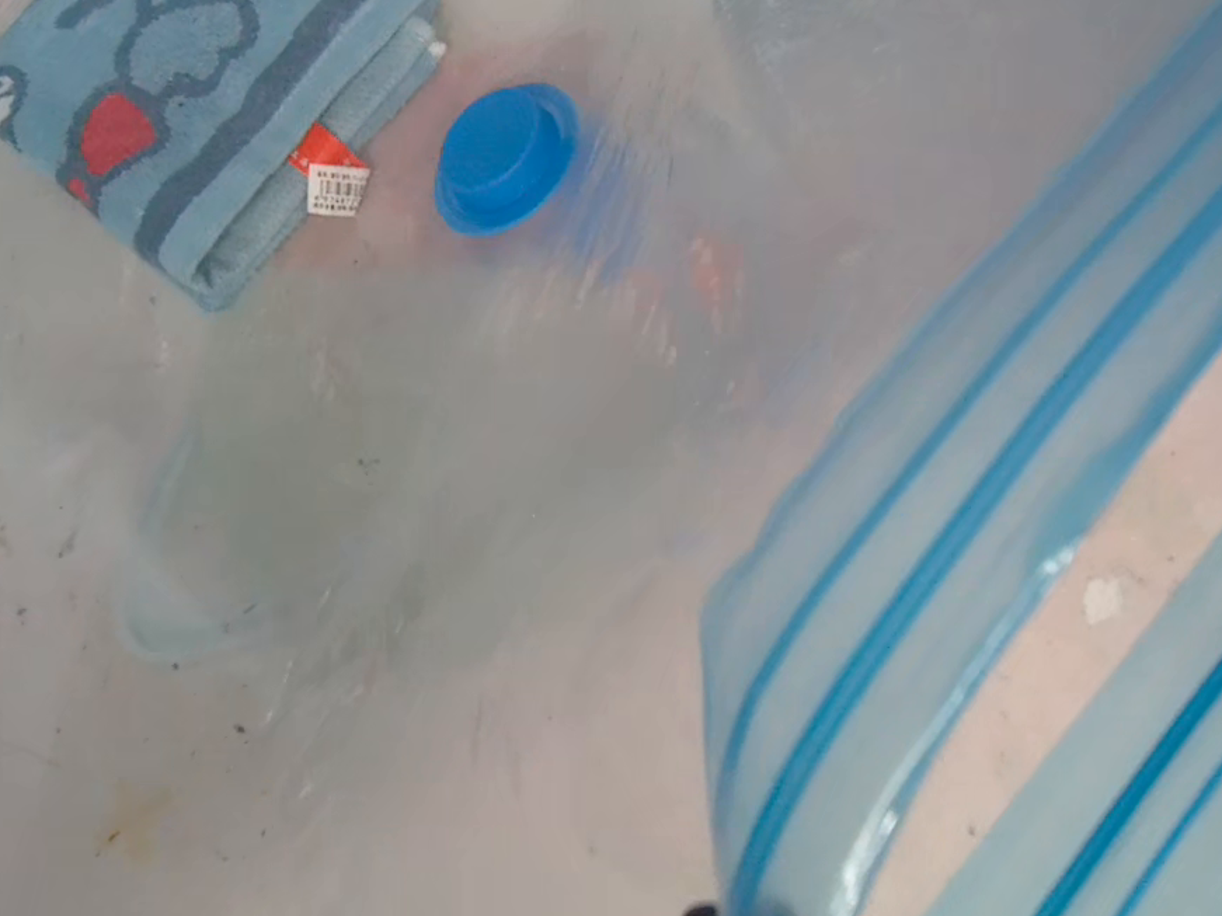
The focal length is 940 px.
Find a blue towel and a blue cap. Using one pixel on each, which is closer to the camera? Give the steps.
Blue towel: pixel (227, 21), depth ≈ 35.1 cm
Blue cap: pixel (508, 143), depth ≈ 30.6 cm
Depths: 30.6 < 35.1
Closer: blue cap
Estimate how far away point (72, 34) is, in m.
0.361
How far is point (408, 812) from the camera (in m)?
0.266
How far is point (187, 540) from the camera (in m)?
0.297
